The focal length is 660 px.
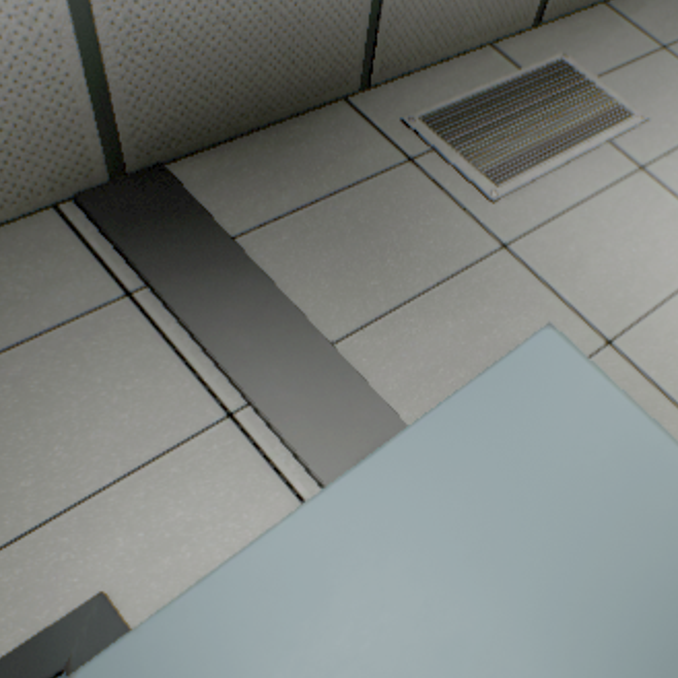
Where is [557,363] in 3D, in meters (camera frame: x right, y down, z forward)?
(0.59, 0.07, 1.73)

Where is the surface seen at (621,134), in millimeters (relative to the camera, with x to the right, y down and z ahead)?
(1159, -804, 2756)

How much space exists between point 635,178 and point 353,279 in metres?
1.29

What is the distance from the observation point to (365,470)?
60.2 inches

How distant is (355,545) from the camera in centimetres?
142

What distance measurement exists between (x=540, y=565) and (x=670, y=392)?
891 mm

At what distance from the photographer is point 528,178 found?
2498mm

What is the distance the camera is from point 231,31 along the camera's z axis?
2.15 metres

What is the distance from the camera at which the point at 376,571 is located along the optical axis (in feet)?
4.56

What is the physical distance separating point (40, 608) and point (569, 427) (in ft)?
4.28

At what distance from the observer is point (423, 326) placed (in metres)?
2.03

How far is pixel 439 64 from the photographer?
2.89 metres

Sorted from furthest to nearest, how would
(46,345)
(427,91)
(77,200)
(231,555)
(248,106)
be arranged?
1. (427,91)
2. (248,106)
3. (77,200)
4. (46,345)
5. (231,555)

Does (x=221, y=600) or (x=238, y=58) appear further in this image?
(x=238, y=58)

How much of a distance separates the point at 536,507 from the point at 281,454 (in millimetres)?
666

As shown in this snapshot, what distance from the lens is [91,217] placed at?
211 centimetres

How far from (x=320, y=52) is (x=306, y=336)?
1.06 m

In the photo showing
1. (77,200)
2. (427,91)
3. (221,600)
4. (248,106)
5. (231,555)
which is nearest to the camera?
(221,600)

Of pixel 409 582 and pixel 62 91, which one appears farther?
pixel 62 91

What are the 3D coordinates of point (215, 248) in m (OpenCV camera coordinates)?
(-0.36, -0.25, 2.09)

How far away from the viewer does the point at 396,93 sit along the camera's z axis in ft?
8.96

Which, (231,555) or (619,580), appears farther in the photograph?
(231,555)

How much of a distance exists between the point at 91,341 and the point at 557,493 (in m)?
1.29
